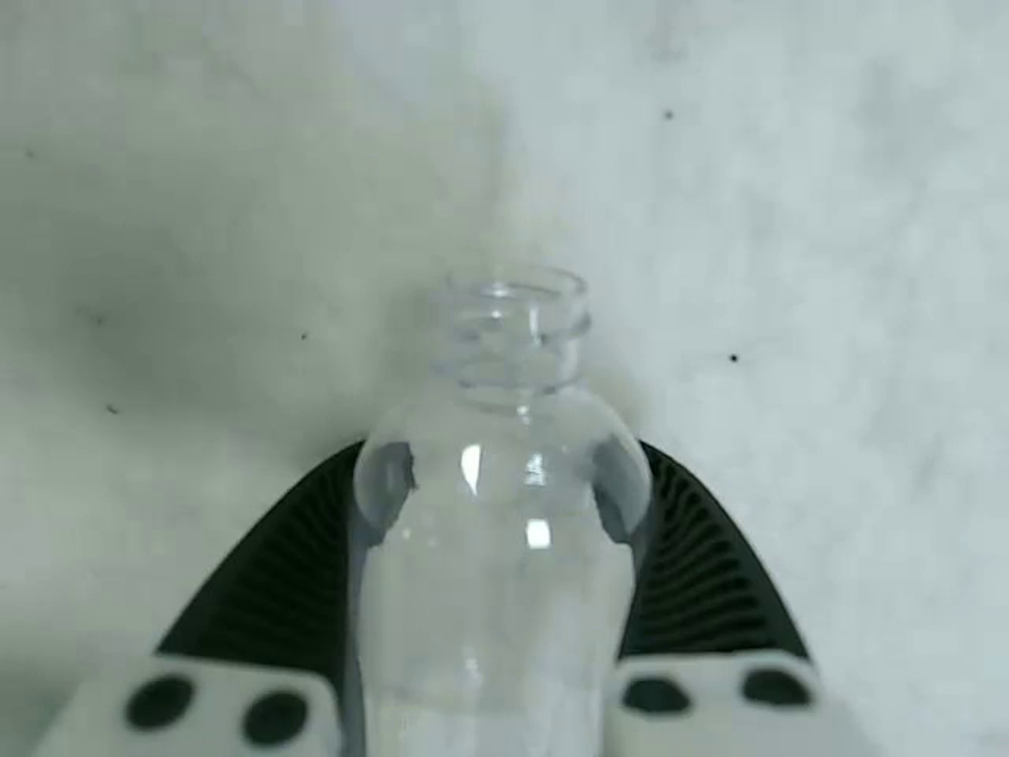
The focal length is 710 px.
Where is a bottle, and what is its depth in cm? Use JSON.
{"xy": [521, 448], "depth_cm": 11.8}
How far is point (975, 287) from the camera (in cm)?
11.1
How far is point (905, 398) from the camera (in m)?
0.120
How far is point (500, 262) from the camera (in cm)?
11.3
